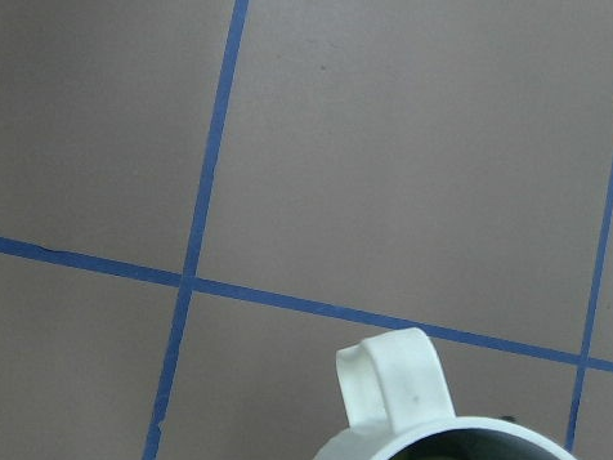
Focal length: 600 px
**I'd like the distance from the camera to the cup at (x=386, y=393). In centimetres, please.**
18.5 centimeters

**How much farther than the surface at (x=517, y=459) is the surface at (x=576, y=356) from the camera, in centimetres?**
36.8 centimeters

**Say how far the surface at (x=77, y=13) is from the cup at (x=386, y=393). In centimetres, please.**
34.7 centimeters

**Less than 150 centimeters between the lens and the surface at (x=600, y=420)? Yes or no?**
yes

